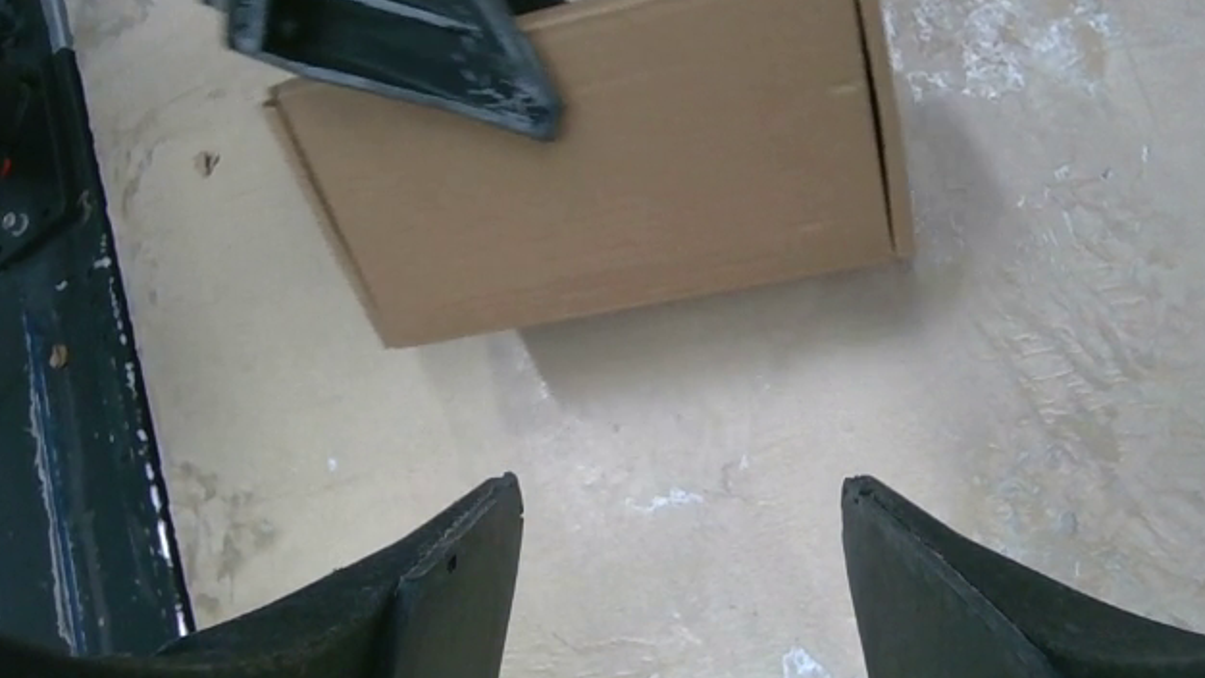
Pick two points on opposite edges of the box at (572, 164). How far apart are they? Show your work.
Actual size: about 17.8 cm
Opposite edges: (321, 222), (892, 92)
Apparent size = sqrt((892 - 321)^2 + (222 - 92)^2) = 586 px
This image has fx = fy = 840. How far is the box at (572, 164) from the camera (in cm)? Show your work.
Depth = focal length * actual size / apparent size = 840 * 17.8 / 586 = 25.5 cm
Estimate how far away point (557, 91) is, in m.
0.236
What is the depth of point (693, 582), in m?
0.294
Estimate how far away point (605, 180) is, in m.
0.247
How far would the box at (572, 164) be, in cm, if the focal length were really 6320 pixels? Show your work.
Depth = focal length * actual size / apparent size = 6320 * 17.8 / 586 = 192.0 cm
